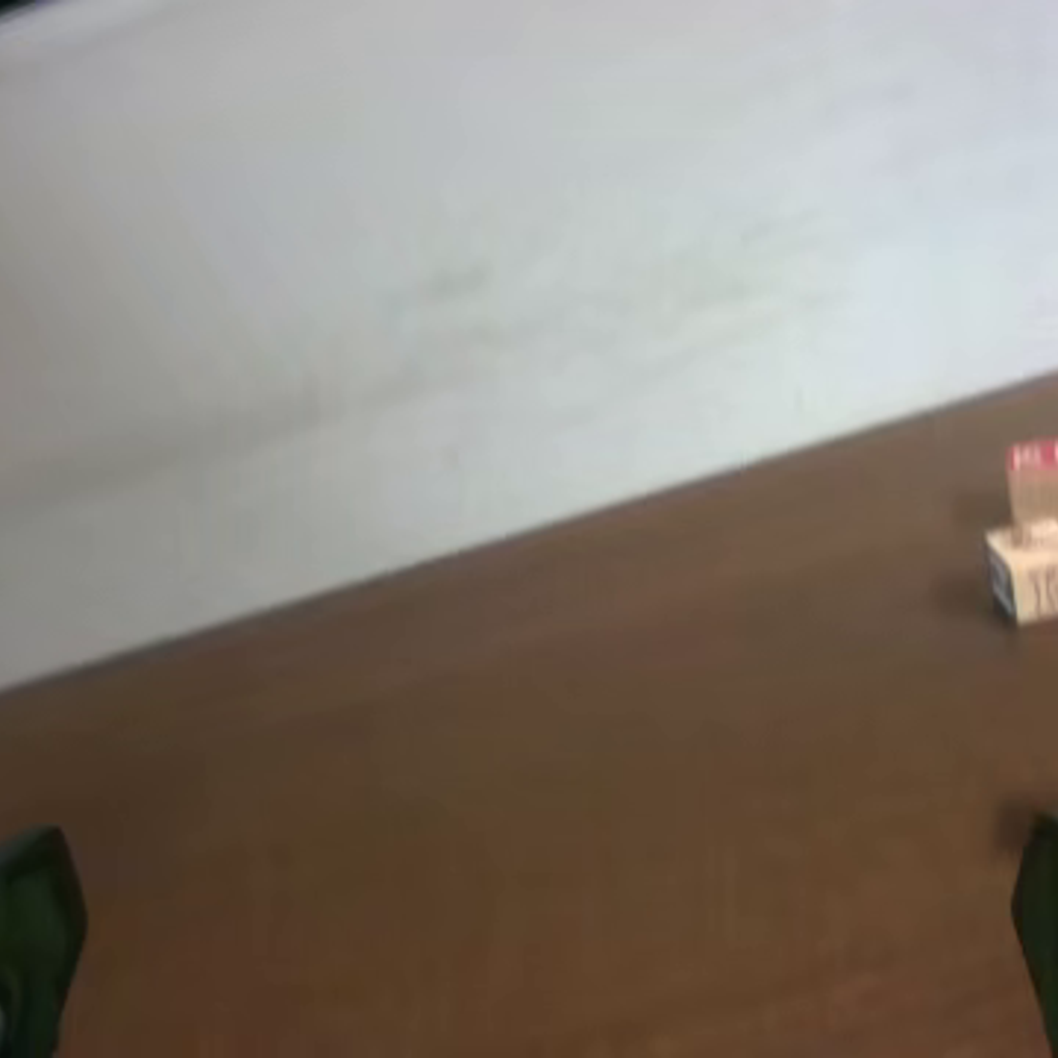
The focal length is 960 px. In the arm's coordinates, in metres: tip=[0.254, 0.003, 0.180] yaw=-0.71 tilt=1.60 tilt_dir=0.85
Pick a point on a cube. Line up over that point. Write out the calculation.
Cube: at (1038, 559)
Spot straight below the gripper: below the picture
Error right in the picture ≈ 0.162 m
Error up in the picture ≈ 0.281 m
Picture right, in the arm's axes = (cos(yaw), sin(yaw)) = (cos(-0.71), sin(-0.71)) = (0.758, -0.652)
Picture up, in the arm's axes = (-sin(yaw), cos(yaw)) = (0.652, 0.758)
Move = error right × picture right + error up × picture up = 0.162 × (0.758, -0.652) + 0.281 × (0.652, 0.758) = (0.306, 0.107) m
New position = tip + move = (0.254, 0.003) + (0.306, 0.107) = (0.560, 0.110) m
Distance to move = √(0.306² + 0.107²) = 0.324 m
Lined up before moving (within 0.02 m)? 0.324 ≥ 0.02, so no
